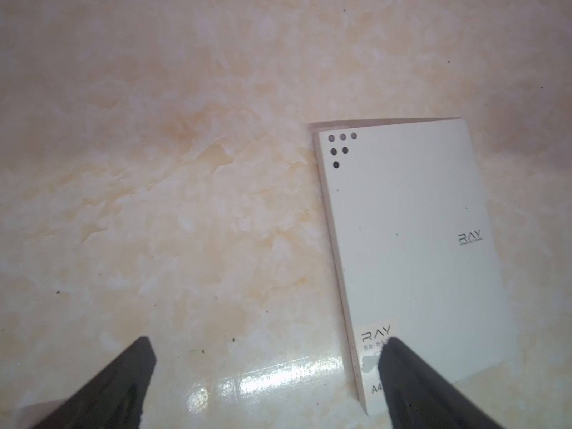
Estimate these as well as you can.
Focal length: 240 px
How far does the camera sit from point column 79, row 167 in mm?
234 millimeters

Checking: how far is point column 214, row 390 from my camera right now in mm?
254 millimeters

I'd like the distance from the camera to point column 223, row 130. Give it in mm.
276 millimeters

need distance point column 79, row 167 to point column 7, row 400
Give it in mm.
218 millimeters

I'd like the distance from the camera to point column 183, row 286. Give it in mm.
253 millimeters

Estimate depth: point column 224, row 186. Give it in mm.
272 millimeters

